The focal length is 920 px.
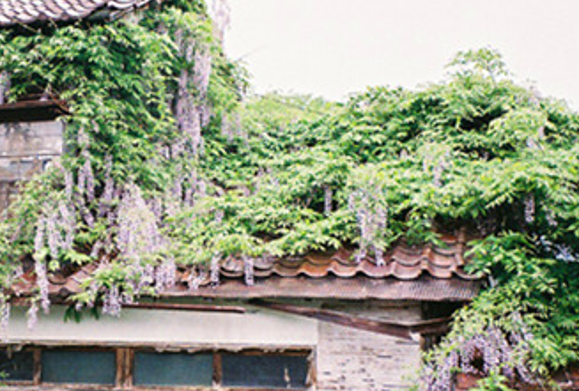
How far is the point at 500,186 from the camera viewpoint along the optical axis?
26.7ft

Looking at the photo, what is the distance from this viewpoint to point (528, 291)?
7537 millimetres

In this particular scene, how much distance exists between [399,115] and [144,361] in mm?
4243

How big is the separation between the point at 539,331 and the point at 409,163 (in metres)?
2.88

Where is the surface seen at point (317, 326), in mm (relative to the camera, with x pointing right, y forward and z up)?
(250, 8511, -1211)

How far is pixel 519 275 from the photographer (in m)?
7.62

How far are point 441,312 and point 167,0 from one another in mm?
5910

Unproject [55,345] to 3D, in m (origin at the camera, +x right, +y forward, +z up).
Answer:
(-2.34, 8.97, -1.51)

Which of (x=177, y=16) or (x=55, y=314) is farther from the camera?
(x=177, y=16)

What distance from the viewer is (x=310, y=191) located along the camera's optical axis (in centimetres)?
942

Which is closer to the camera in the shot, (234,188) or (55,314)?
(55,314)

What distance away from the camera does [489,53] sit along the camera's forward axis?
11.0m

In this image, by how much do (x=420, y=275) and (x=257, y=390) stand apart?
194cm

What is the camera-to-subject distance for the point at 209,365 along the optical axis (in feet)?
28.8

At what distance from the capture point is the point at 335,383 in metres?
8.43

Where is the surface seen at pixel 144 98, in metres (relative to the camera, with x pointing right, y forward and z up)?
(-1.73, 10.77, 1.16)

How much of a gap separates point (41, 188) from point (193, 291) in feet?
6.55

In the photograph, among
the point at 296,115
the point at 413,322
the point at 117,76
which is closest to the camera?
the point at 413,322

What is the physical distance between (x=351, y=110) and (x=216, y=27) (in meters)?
2.23

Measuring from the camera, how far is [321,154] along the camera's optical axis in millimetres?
10349

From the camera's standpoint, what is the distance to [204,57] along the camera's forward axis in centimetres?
1168

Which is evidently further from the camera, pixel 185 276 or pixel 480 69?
pixel 480 69

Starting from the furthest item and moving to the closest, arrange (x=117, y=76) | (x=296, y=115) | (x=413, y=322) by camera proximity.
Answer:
(x=296, y=115) → (x=117, y=76) → (x=413, y=322)
